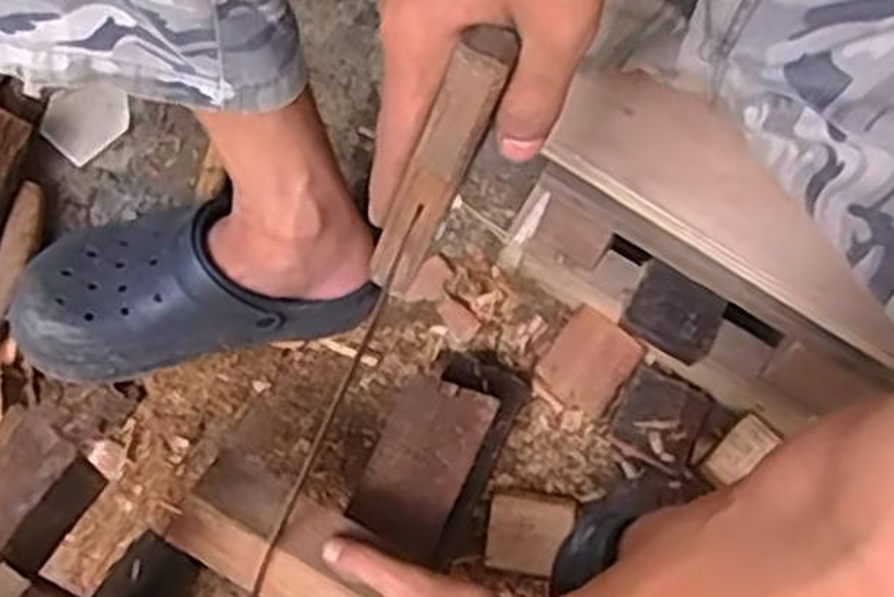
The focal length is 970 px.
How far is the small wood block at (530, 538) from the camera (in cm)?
70.0
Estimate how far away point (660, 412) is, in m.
0.721
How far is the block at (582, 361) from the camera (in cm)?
74.3
